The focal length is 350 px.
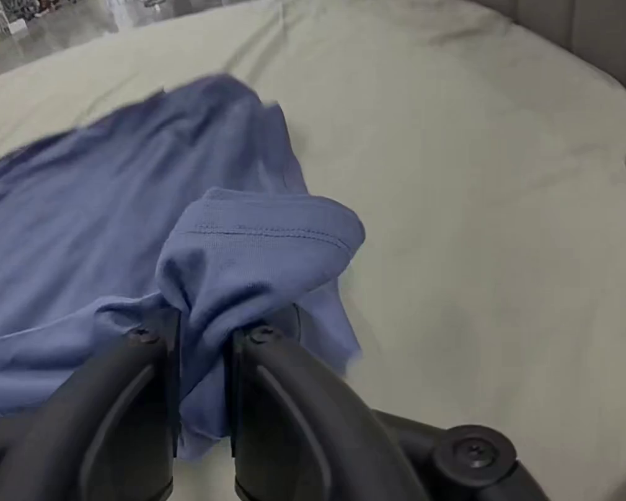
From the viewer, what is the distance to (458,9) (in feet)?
2.13

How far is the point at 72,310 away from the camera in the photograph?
0.23 metres

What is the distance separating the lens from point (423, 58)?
49.1 cm

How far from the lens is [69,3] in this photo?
4.06m

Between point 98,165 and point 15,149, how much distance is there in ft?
0.67

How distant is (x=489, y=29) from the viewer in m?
0.57

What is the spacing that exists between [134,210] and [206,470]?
0.768ft

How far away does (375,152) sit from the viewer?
35.2 centimetres

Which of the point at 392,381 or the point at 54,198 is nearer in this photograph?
the point at 392,381

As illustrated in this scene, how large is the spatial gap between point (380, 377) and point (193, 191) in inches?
8.75

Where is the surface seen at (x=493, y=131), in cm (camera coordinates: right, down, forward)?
(21.6, -12.0, 36.9)

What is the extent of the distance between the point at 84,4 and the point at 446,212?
634.9 centimetres

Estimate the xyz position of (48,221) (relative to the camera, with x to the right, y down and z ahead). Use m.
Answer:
(-0.266, -0.019, 0.288)

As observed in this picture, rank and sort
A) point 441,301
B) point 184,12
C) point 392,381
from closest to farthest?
point 392,381 → point 441,301 → point 184,12

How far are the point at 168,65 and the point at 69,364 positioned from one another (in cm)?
54.9

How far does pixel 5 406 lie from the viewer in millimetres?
151

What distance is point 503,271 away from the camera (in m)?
0.26

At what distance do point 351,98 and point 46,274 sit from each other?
39.6cm

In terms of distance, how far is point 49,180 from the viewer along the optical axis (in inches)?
12.87

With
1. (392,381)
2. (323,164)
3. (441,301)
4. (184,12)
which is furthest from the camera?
(184,12)

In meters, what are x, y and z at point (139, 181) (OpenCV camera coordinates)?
(-0.173, -0.066, 0.318)

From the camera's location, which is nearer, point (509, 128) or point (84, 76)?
point (509, 128)

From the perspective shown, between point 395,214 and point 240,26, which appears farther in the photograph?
point 240,26
